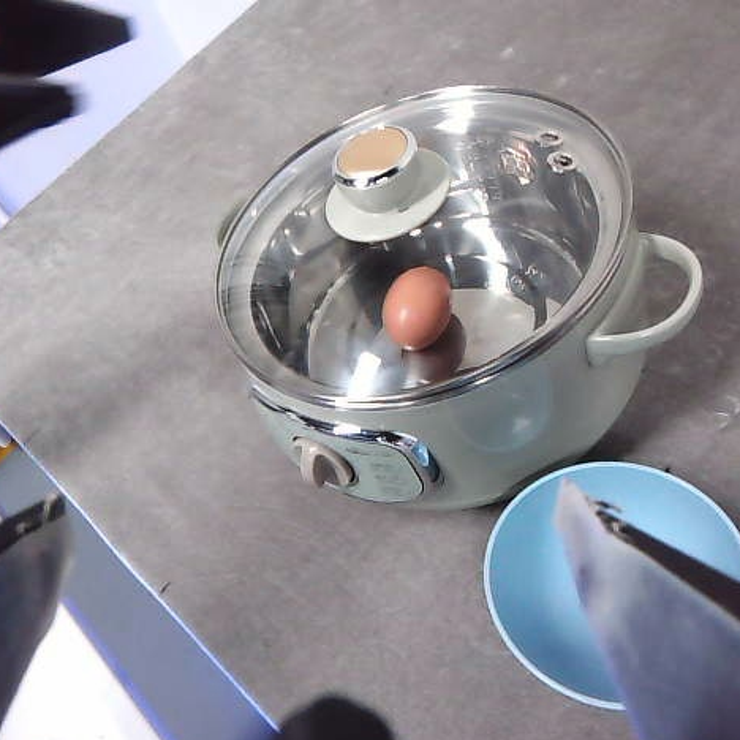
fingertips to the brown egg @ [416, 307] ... 0.31 meters
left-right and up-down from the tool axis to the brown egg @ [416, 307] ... right by 0.06 meters, down by 0.04 meters
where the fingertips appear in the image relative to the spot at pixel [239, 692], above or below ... above
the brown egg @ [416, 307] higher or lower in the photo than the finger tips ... higher
